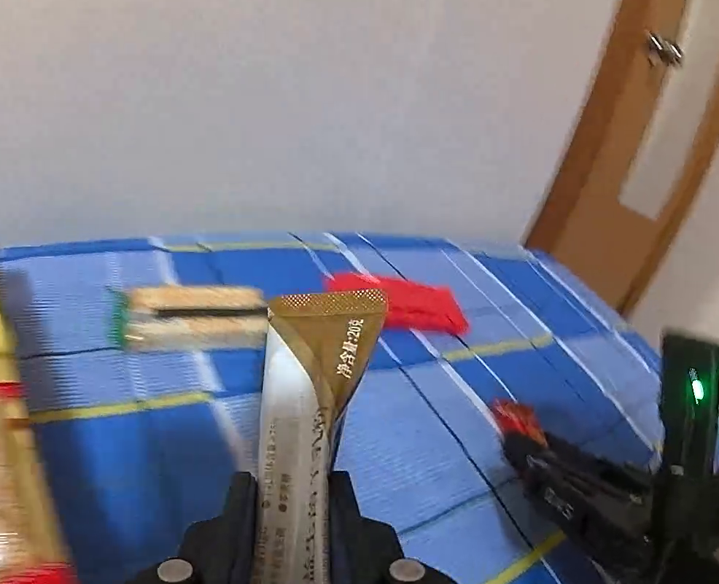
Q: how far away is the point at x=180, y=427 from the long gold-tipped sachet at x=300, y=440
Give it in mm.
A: 115 mm.
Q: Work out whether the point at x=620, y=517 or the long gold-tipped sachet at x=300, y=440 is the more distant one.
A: The point at x=620, y=517.
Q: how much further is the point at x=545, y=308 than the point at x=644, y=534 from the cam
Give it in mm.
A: 363 mm.
